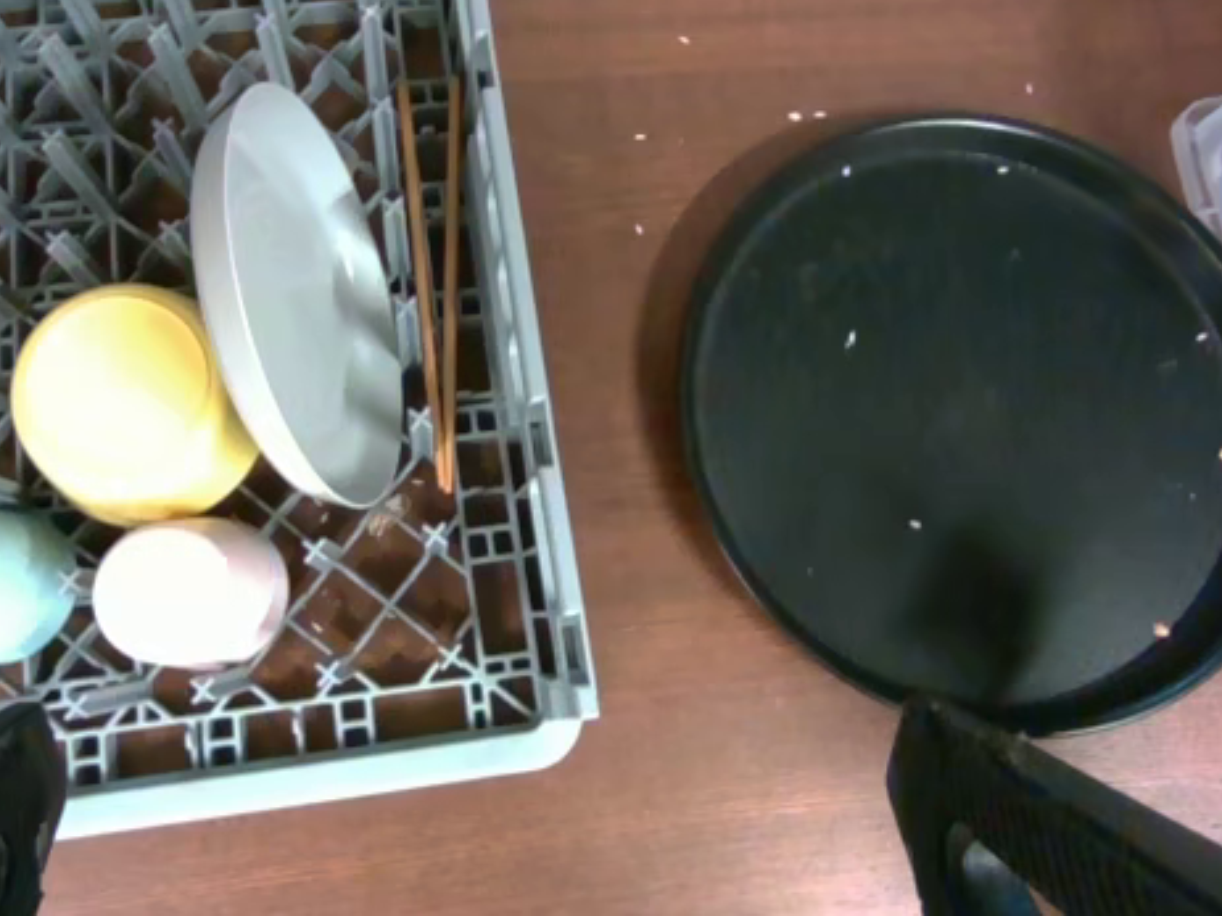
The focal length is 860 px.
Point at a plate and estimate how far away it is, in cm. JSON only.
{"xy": [299, 294], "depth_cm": 39.4}
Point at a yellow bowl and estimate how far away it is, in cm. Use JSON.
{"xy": [125, 402], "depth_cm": 37.8}
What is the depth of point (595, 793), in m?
0.451
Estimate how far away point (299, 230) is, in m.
0.406
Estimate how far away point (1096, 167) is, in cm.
51.9
